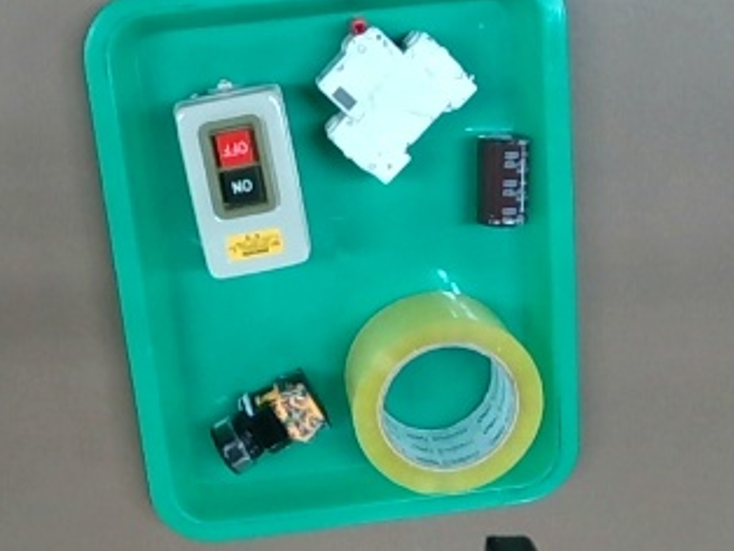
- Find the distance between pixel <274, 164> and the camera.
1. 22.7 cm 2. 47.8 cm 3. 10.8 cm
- 2.
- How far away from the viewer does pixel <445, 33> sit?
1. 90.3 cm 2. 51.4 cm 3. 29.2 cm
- 2.
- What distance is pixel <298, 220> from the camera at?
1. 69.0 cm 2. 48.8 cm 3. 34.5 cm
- 2.
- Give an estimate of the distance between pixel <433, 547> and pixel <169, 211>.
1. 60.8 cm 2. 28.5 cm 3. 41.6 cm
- 2.
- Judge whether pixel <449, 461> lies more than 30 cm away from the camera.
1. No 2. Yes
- 2.
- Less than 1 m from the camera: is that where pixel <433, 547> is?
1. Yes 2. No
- 1.
